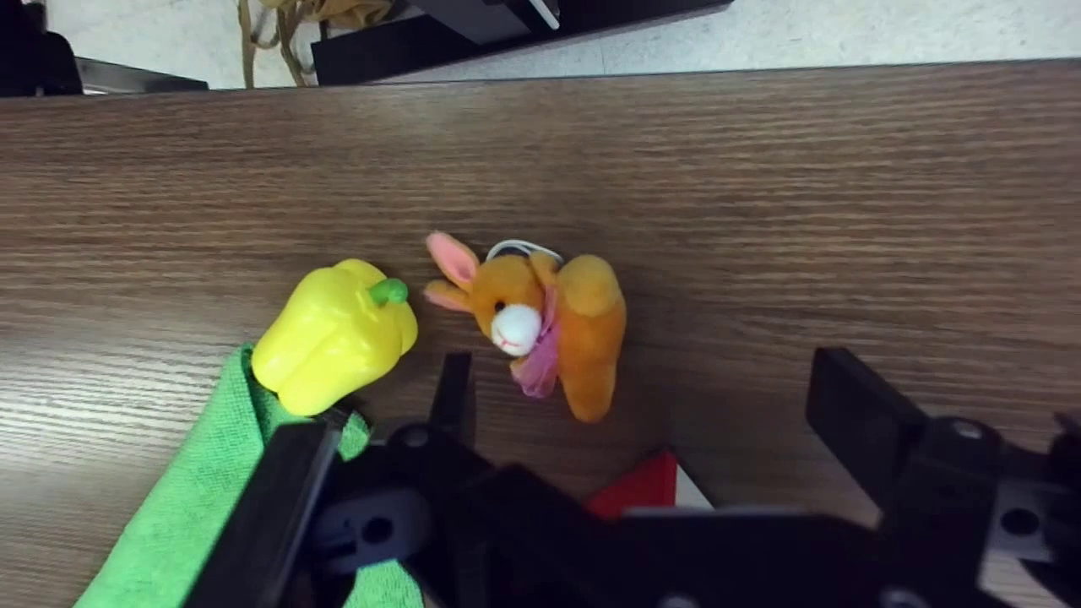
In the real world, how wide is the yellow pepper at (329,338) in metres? That'd be about 0.045 metres.
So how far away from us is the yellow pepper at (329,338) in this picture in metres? I'd estimate 0.230 metres.
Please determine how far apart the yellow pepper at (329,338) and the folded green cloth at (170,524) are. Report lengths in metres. Somewhere around 0.156 metres.
